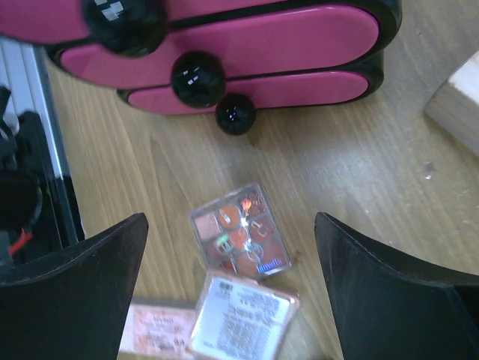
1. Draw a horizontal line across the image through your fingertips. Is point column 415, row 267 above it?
No.
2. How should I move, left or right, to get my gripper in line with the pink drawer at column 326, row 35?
Should be right.
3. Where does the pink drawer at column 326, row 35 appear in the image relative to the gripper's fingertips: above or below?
In the image, the pink drawer at column 326, row 35 is above the gripper's fingertips.
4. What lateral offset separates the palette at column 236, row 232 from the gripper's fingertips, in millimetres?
3 millimeters to the right.
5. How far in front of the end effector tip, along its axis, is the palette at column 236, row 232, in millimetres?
38 millimeters in the pointing direction.
